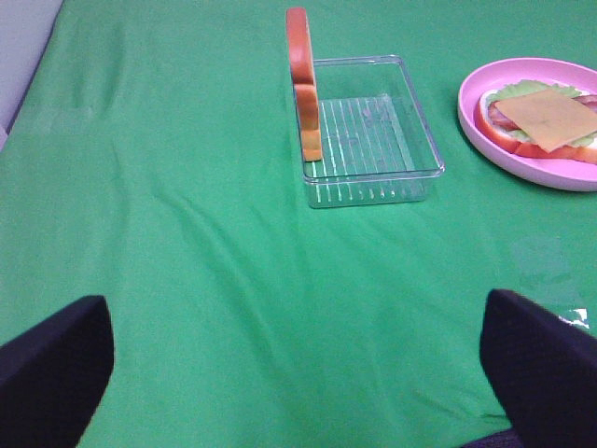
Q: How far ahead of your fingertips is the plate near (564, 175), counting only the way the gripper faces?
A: 12.6 in
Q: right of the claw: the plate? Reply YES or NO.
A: YES
